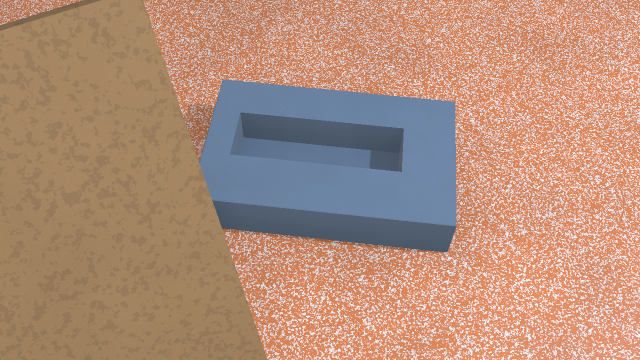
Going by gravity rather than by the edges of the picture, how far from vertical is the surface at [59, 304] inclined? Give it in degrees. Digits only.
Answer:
29
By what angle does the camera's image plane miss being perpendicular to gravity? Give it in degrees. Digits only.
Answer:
36
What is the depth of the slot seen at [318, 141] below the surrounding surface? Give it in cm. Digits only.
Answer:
2.5
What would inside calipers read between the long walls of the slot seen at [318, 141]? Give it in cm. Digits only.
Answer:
3.4
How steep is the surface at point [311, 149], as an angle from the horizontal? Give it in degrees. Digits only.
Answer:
2
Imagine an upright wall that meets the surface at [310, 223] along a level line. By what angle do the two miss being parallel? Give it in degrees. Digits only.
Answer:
0
